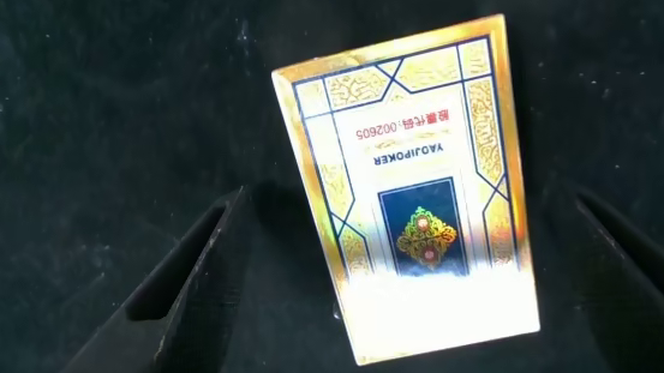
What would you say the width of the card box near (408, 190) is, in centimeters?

6.1 cm

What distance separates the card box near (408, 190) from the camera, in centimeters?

11.2 cm

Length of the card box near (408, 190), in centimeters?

9.6 cm

